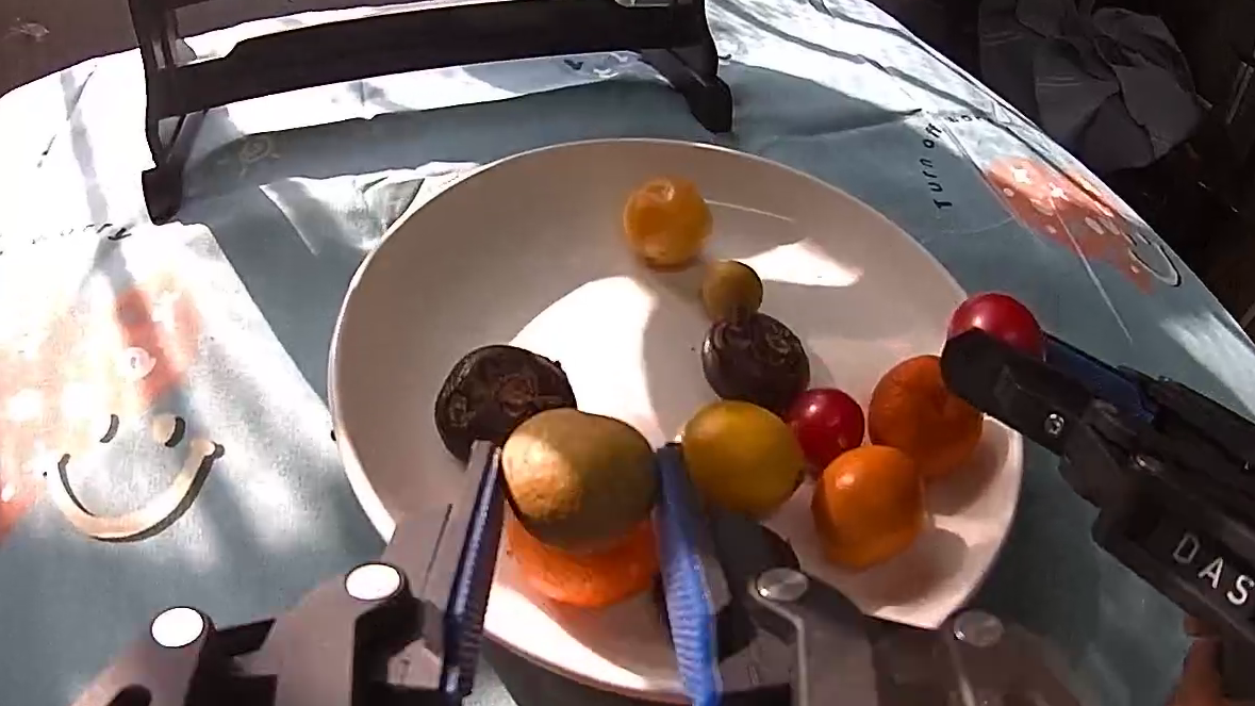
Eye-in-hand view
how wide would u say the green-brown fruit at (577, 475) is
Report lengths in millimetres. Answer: About 26 mm
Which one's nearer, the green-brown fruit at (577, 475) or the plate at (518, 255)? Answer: The green-brown fruit
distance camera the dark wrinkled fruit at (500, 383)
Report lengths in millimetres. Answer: About 205 mm
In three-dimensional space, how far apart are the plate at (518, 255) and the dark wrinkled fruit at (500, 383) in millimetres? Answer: About 90 mm
